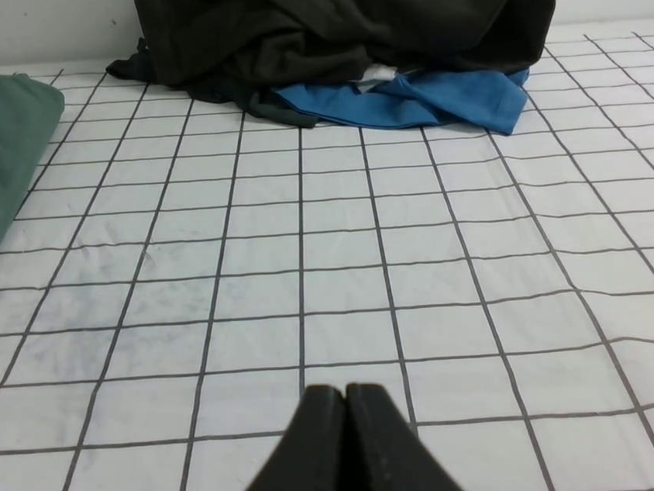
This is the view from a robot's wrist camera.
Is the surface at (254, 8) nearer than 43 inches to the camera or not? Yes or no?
yes
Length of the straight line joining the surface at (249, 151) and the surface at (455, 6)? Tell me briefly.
Roughly 9.2 inches in a straight line.
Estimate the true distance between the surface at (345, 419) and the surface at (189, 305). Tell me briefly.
Around 11.5 inches, point to point.
